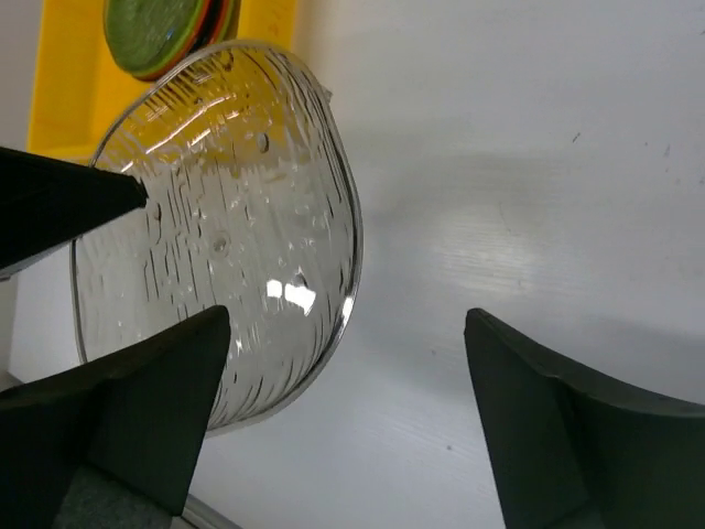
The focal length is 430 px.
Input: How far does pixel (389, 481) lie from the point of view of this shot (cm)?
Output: 30.3 cm
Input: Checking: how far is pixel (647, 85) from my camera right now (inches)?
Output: 9.2 in
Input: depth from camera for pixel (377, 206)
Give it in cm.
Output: 32.2 cm
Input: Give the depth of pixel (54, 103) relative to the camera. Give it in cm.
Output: 52.5 cm
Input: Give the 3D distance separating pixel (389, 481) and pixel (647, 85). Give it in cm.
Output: 29.5 cm
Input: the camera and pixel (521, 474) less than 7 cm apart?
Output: no
